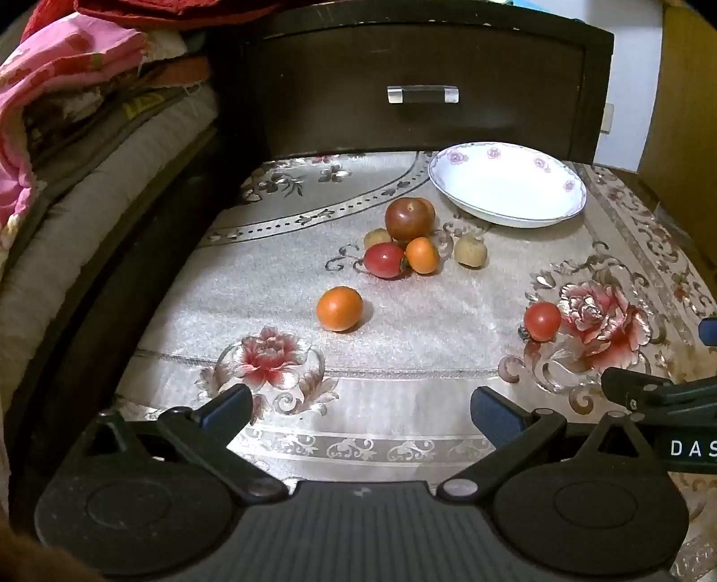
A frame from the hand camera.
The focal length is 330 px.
To stack the orange fruit at pixel (339, 308) on top of the red tomato at pixel (543, 318), which way across the picture must the orange fruit at pixel (339, 308) be moved, left or right?
Right
If things can only be pushed leftward in the camera's view, which of the orange fruit at pixel (339, 308) or the red tomato at pixel (543, 318) should be pushed to widen the gap between them?
The orange fruit
One statement says the white floral plate at pixel (509, 185) is right of the image centre; another says it is left. Which should be accepted, the first or the second?
The first
